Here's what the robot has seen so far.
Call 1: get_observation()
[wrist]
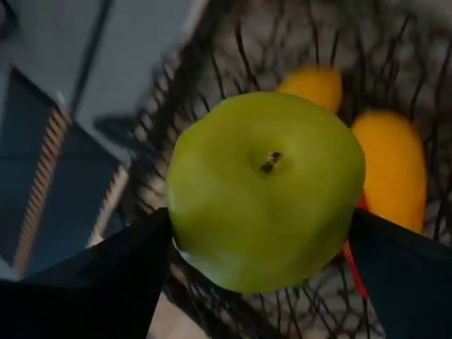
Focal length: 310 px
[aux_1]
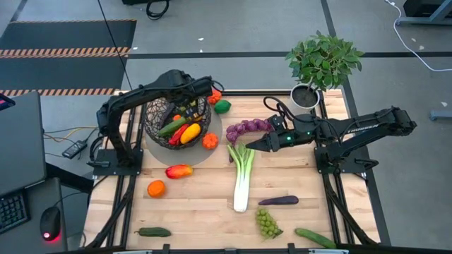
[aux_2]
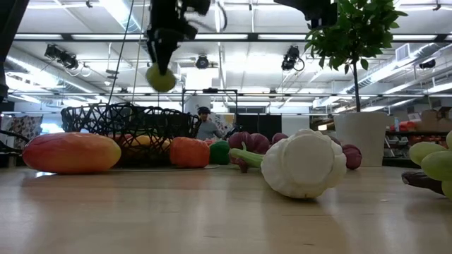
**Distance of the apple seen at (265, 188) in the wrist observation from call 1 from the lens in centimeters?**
8.9

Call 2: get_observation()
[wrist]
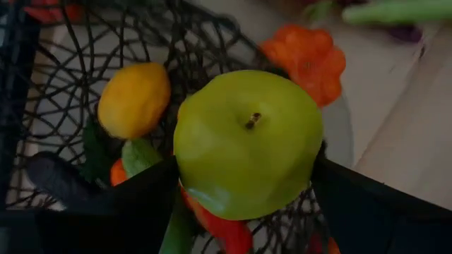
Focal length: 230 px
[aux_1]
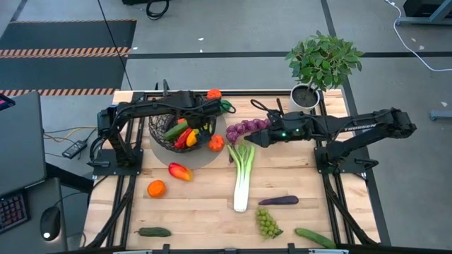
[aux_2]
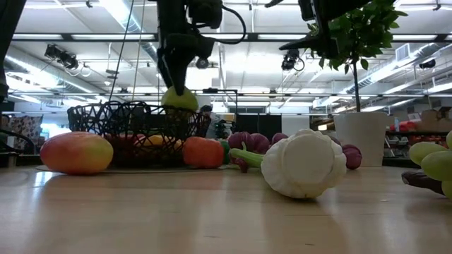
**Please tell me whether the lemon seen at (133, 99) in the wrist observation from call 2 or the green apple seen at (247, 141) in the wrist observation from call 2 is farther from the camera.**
lemon

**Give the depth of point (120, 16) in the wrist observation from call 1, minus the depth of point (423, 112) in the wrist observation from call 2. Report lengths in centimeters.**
111.0

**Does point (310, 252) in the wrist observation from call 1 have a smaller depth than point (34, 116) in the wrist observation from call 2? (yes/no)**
yes

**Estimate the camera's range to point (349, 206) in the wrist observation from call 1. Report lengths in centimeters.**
9.4

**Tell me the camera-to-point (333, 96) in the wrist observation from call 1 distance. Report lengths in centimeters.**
25.7

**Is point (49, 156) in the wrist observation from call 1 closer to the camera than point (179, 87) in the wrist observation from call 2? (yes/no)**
no

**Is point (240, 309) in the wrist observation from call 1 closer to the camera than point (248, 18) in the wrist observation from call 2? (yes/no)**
no

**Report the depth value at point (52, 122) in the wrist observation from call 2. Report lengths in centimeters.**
26.8

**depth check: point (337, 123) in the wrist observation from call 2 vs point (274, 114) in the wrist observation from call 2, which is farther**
point (337, 123) in the wrist observation from call 2

